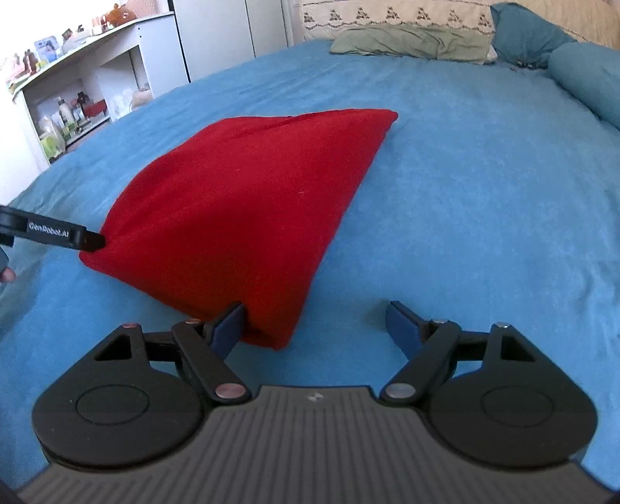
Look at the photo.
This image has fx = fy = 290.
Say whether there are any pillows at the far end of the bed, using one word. Yes
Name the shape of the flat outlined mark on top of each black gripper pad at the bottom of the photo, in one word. Oval
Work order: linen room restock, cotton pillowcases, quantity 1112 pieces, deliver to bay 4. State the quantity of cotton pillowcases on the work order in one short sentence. The quantity is 1112 pieces.
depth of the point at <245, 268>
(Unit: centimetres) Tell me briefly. The estimated depth of the point at <245, 268> from the camera is 14.9 cm.
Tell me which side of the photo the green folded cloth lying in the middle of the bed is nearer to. The folded cloth is red, nearer the left.
